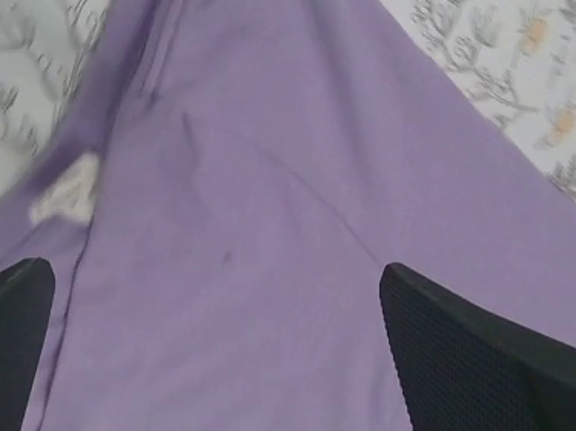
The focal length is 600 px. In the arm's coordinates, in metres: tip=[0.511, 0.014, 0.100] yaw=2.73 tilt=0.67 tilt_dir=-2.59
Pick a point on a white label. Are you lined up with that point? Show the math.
White label: pixel (69, 197)
Spot straight below the gripper: (114, 175)
Offset right in the picture ~ -0.017 m
Offset up in the picture ~ -0.006 m
Picture right, in the arm's axes = (cos(yaw), sin(yaw)) = (cos(2.73), sin(2.73)) = (-0.916, 0.400)
Picture up, in the arm's axes = (-sin(yaw), cos(yaw)) = (-0.400, -0.916)
Move = offset right * picture right + offset up * picture up = -0.017 * (-0.916, 0.400) + (-0.006) * (-0.400, -0.916) = (0.018, -0.001) m
Target = tip + move = (0.511, 0.014) + (0.018, -0.001) = (0.529, 0.013) m
Length of the move = sqrt(0.018**2 + (-0.001)**2) = 0.018 m
Lined up (within 0.02 m)? 0.018 < 0.02, so yes
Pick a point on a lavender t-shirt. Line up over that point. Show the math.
Lavender t-shirt: pixel (268, 149)
Spot straight below the gripper: (114, 175)
Offset right in the picture ~ 0.066 m
Offset up in the picture ~ 0.005 m
Picture right, in the arm's axes = (cos(yaw), sin(yaw)) = (cos(2.73), sin(2.73)) = (-0.916, 0.400)
Picture up, in the arm's axes = (-sin(yaw), cos(yaw)) = (-0.400, -0.916)
Move = offset right * picture right + offset up * picture up = 0.066 * (-0.916, 0.400) + 0.005 * (-0.400, -0.916) = (-0.062, 0.022) m
Target = tip + move = (0.511, 0.014) + (-0.062, 0.022) = (0.449, 0.036) m
Length of the move = sqrt((-0.062)**2 + 0.022**2) = 0.066 m
Lined up already (within 0.02 m)? 0.066 >= 0.02, so no
